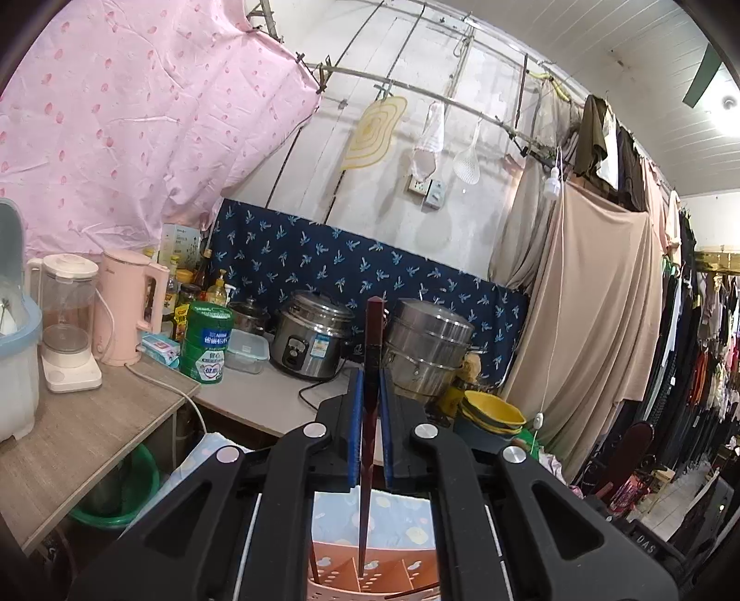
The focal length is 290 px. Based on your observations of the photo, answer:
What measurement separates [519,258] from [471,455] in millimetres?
1317

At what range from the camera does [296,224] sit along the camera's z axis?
1100mm

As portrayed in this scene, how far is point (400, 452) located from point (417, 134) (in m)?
1.426

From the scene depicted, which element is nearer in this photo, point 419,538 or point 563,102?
point 419,538

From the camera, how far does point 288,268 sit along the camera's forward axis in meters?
1.127

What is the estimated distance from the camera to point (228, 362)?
0.743m

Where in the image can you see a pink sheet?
[138, 130]

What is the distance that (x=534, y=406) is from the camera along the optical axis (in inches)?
43.54

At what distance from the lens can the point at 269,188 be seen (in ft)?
3.842

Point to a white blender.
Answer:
(66,318)

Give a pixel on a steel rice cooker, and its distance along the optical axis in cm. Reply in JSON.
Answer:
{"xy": [311, 335], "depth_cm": 86.0}

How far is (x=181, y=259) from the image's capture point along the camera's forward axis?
0.915 m

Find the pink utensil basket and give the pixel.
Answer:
[370,574]

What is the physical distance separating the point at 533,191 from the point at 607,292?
0.611 m

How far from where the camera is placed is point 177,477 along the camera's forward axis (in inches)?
12.60

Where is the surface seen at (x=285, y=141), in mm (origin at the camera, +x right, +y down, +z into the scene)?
(-401, -746, 1150)

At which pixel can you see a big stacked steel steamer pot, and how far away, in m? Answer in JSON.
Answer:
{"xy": [428, 354], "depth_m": 0.811}

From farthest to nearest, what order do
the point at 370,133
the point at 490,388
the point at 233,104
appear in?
the point at 490,388 > the point at 370,133 > the point at 233,104

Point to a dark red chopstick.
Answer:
(370, 416)

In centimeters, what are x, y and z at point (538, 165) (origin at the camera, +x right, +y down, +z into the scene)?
(82.2, -66.2, 111.1)

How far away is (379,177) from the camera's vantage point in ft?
3.980

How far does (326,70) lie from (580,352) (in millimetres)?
1826

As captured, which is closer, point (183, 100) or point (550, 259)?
point (183, 100)
